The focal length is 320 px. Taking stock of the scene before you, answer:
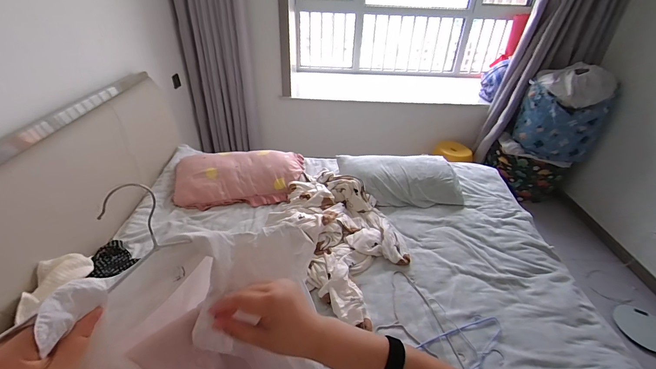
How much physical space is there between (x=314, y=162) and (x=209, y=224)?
2.580 ft

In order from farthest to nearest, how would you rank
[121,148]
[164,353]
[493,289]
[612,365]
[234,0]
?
1. [234,0]
2. [121,148]
3. [493,289]
4. [612,365]
5. [164,353]

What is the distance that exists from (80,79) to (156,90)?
1.318ft

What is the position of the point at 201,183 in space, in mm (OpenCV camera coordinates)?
(-653, -3, 1638)

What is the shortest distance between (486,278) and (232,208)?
122.9 cm

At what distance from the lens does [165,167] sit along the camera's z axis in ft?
5.81

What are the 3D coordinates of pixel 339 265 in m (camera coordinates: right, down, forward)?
(0.044, 0.323, 1.269)

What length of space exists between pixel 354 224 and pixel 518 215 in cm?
88.6

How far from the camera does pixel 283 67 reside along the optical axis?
103.23 inches

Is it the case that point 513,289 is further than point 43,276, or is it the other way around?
point 513,289

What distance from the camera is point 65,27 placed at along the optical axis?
5.519ft

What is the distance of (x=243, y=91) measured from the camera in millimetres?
2554

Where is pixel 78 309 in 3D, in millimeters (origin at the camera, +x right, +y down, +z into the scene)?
(-237, 119, 303)

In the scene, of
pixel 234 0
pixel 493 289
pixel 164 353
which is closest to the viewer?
pixel 164 353

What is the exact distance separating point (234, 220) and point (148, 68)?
1.42m

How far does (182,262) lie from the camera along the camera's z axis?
0.39 meters

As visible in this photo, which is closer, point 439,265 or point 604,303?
point 439,265

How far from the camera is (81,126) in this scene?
1.32 m

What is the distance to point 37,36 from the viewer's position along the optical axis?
1.56m

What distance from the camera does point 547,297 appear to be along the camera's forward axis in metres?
1.22

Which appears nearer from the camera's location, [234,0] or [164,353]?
[164,353]

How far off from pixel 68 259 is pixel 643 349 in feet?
8.67

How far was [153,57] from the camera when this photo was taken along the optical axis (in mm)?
2263
